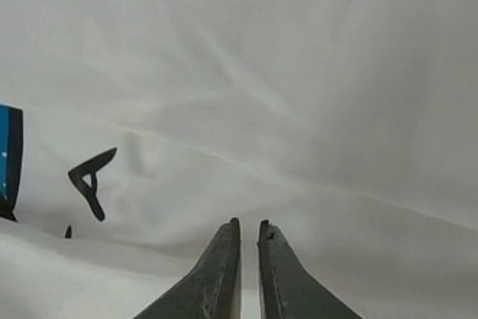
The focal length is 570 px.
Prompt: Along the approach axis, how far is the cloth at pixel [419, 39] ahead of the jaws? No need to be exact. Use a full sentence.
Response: Along where the gripper points, the separation between its tips and the cloth at pixel [419, 39] is 6 cm.

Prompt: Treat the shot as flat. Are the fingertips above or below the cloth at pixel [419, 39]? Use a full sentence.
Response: The fingertips appear below the cloth at pixel [419, 39] in the shot.

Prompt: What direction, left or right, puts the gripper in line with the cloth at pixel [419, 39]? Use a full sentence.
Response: Relative to the end effector, the cloth at pixel [419, 39] falls on the right.

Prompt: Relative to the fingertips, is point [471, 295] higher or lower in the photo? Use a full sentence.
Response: Point [471, 295] is lower in the photo.

